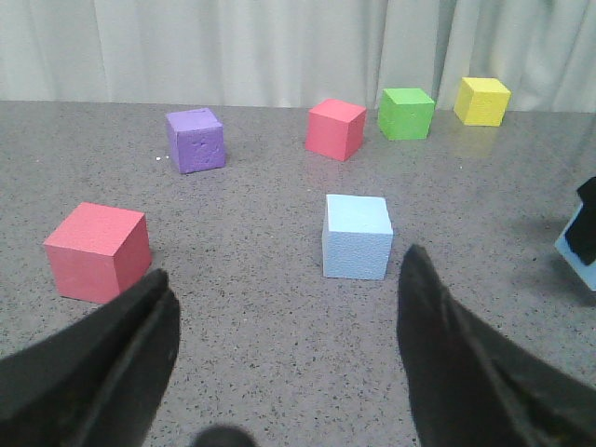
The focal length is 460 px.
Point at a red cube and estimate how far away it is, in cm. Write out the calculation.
Pixel: (98, 251)
Edge pixels: (43, 244), (150, 263)
Size in the image = √((150 - 43)² + (263 - 244)²) = 109 px
True size ≈ 9.4 cm
Depth = focal length × true size / size in the image = 460 × 9.4 / 109 = 39.7 cm
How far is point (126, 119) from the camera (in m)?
0.70
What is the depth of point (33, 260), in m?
0.44
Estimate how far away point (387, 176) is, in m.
0.61
